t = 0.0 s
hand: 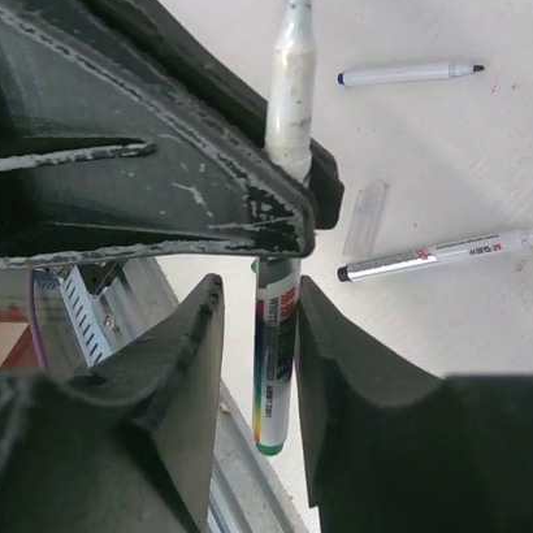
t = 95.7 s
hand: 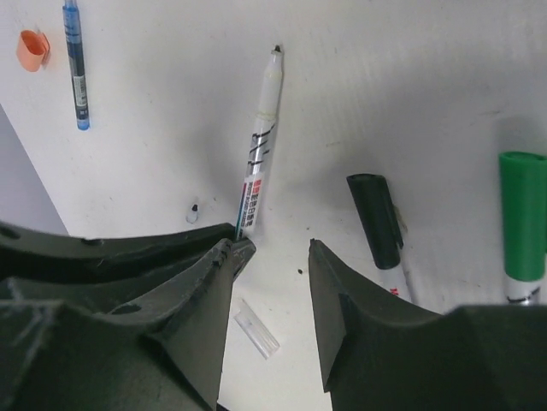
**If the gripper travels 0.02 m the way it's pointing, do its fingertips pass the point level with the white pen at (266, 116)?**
no

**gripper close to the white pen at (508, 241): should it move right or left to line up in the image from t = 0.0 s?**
right

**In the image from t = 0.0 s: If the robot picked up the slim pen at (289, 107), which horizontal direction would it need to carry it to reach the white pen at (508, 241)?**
right

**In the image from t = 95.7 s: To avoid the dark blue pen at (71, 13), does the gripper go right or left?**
right

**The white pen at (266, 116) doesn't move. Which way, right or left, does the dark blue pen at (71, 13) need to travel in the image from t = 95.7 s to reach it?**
right

